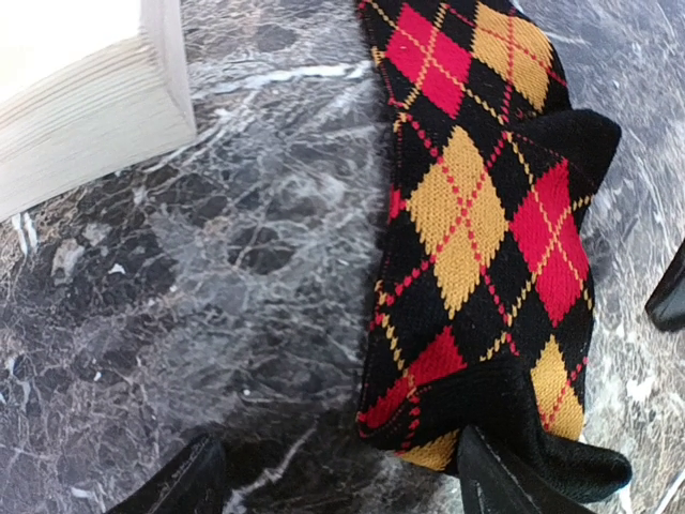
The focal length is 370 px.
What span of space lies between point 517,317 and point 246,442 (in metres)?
0.09

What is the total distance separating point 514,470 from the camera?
6.4 cm

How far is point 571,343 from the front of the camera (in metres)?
0.10

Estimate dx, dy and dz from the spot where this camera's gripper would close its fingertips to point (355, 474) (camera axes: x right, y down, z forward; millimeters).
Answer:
(4, 11, 5)

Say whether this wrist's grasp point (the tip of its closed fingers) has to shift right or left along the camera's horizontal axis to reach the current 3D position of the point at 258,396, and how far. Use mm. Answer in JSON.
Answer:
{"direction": "left", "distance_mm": 24}

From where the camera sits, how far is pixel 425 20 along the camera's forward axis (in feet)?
0.41

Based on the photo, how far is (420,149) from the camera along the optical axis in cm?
11.0

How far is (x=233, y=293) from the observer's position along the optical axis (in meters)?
0.10

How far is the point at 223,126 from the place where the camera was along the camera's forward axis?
0.378ft

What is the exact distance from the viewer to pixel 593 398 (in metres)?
0.10

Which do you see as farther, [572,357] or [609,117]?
[609,117]

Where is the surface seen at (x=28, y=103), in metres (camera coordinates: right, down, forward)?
(-0.074, -0.038, 0.062)

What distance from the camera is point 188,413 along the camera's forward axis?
3.84 inches

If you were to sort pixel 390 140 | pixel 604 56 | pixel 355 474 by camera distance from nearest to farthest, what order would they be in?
1. pixel 355 474
2. pixel 390 140
3. pixel 604 56

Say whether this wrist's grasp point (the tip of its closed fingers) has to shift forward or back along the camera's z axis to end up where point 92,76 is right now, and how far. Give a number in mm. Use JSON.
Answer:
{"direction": "back", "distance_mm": 27}

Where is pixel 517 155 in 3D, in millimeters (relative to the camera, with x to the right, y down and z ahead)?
(62, -34, 110)

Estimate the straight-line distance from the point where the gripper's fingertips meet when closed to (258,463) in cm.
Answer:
2.6

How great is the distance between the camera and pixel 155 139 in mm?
102

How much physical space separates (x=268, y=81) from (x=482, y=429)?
0.429ft

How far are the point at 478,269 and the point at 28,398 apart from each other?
0.16 metres

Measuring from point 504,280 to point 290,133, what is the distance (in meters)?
0.08

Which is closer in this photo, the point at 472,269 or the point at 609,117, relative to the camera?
the point at 472,269

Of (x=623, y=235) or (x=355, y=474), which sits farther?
(x=623, y=235)

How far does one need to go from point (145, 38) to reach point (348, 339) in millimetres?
95

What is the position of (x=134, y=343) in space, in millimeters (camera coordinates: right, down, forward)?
(-61, 26, 100)

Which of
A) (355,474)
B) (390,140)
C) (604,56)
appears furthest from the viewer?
(604,56)

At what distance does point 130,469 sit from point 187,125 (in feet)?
0.36
